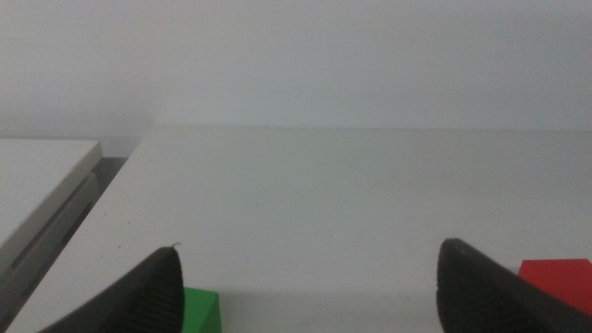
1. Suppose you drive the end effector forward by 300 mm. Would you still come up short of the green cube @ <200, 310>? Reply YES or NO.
NO
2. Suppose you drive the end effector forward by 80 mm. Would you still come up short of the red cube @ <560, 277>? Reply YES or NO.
YES
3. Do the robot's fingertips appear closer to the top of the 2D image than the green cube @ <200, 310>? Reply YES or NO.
YES.
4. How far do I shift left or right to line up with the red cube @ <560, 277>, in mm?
Should be 179 mm to the right.
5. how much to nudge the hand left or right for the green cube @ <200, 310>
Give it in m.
That's 0.066 m to the left.
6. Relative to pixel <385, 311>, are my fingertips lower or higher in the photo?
The fingertips are higher in the photo.
